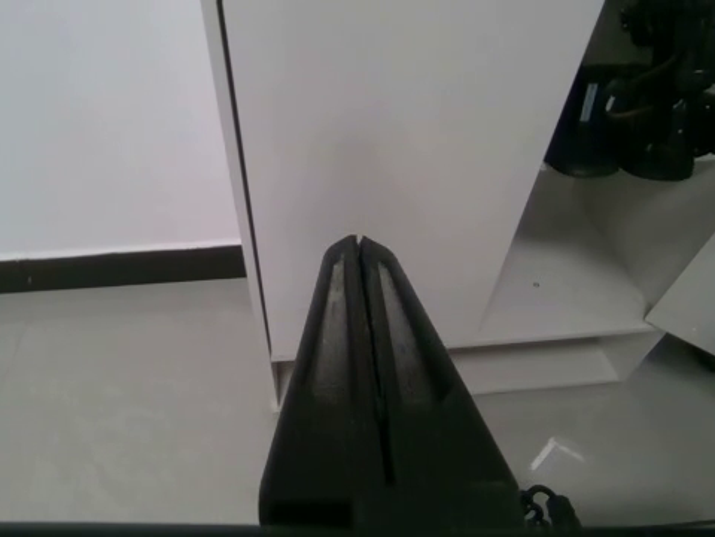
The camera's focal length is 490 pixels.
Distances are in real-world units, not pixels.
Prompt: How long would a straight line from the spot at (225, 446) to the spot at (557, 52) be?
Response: 471 mm.

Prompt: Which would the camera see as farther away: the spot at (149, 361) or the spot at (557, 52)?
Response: The spot at (149, 361).

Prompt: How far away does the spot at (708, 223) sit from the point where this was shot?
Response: 438 mm.

